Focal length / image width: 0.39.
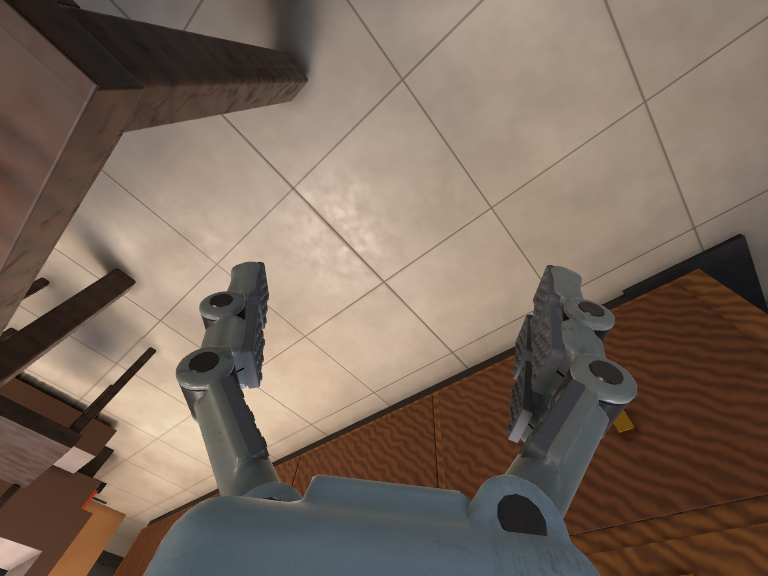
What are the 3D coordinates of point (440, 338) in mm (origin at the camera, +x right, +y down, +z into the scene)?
(235, 210, 1332)

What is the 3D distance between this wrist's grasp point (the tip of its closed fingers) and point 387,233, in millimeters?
966

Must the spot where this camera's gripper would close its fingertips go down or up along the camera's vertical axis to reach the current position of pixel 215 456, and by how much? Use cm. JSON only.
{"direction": "down", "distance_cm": 3.7}

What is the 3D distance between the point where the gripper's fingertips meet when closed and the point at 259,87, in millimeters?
645

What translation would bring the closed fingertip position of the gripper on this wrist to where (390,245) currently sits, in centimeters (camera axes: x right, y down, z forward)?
(1.7, -15.0, 97.2)

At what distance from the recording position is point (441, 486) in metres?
1.094

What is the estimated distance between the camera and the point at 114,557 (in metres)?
3.154

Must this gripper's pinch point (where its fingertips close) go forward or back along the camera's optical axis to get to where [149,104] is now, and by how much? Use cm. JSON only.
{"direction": "forward", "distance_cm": 22.3}

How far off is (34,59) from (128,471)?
9.358ft

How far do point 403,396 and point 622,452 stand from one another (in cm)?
90.1

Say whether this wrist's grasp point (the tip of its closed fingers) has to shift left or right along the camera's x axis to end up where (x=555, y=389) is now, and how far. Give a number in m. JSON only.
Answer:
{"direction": "right", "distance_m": 0.046}

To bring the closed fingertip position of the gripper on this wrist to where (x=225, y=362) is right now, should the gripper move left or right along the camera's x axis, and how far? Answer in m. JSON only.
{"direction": "left", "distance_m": 0.051}

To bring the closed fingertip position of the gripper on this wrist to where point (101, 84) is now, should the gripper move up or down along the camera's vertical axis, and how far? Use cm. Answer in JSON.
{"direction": "up", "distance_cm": 14.9}

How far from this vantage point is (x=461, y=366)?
141.1 cm

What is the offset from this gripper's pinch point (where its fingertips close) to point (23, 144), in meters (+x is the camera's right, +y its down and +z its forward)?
(-0.285, -0.114, 0.103)

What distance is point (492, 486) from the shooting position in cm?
5.6

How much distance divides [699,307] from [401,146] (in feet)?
3.226

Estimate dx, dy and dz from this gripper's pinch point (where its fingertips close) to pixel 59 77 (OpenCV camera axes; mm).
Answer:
(-230, -148, 76)

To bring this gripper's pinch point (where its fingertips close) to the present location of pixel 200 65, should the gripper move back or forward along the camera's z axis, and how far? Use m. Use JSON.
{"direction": "forward", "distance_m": 0.292}

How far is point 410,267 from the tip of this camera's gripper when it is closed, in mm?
1020
